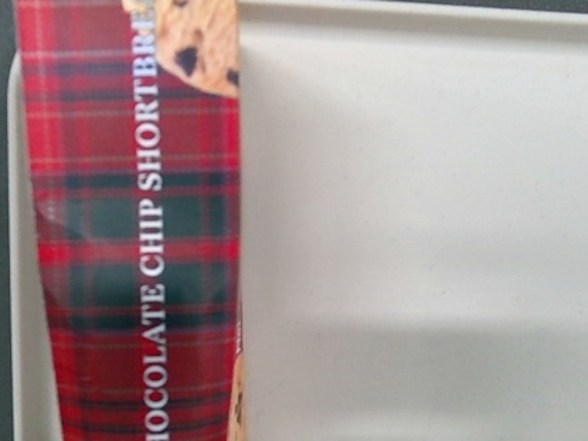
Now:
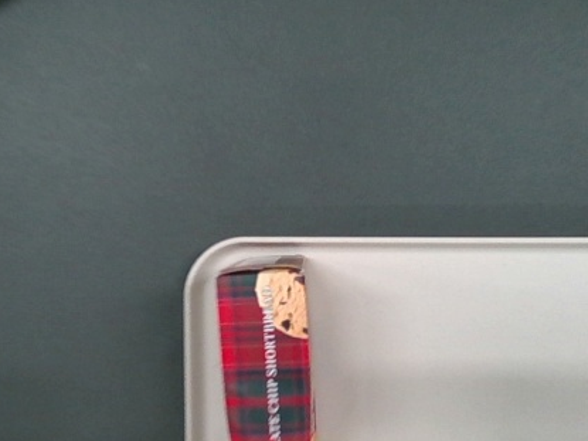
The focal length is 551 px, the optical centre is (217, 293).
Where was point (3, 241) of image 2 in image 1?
out of view
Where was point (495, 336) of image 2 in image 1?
[534, 191]
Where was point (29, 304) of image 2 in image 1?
out of view
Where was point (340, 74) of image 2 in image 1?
out of view
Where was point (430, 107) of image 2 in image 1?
out of view
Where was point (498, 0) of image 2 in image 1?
out of view
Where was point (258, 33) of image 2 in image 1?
out of view
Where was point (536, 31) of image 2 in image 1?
out of view
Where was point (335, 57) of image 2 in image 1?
out of view
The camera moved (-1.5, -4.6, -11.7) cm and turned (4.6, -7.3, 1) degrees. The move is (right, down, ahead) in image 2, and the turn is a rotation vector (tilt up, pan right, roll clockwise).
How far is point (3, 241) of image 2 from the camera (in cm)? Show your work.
Same point in image 1: out of view, so can't triangulate
Depth by eye ≈ 31.0 cm
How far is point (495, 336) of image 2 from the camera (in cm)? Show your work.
Same point in image 1: (534, 191)
Lens distortion: small
With the camera's turn undone = (534, 191) rotated by (-4.6, 7.3, -1) degrees = (629, 223)
Parallax in x = 629 - 495 = 134 px
Pixels from centre = 629 - 217 = 412 px
Depth = (focal length * move right - pixels from centre * move ahead) / parallax = (551 * (-1.5) - 412 * (-11.7)) / 134 = (-826.5 - (-4820.4)) / 134 = 3993.9 / 134 = 29.8 cm
